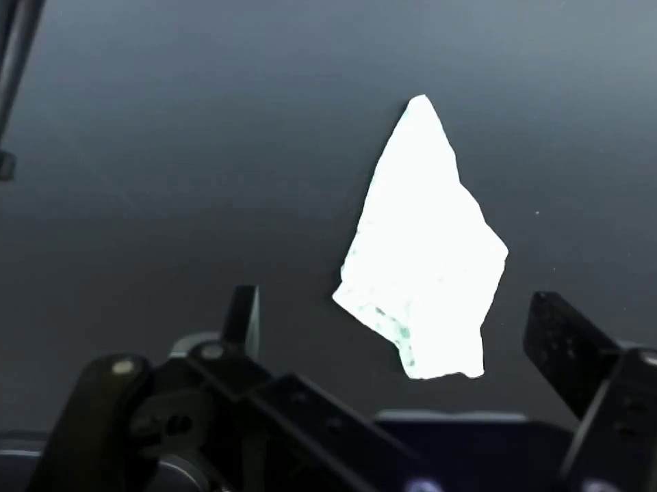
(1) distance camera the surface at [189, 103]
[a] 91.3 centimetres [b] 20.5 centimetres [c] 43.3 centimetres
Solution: c
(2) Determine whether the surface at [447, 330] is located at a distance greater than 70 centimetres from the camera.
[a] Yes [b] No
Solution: b
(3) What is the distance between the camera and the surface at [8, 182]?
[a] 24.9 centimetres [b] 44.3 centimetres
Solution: b
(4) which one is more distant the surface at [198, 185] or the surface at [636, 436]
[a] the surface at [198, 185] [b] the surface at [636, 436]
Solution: a
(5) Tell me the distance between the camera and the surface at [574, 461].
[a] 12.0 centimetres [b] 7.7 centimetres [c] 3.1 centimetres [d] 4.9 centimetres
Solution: b
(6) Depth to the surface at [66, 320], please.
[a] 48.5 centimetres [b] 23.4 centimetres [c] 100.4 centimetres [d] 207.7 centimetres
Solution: a
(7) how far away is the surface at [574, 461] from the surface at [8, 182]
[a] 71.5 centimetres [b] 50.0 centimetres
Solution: b
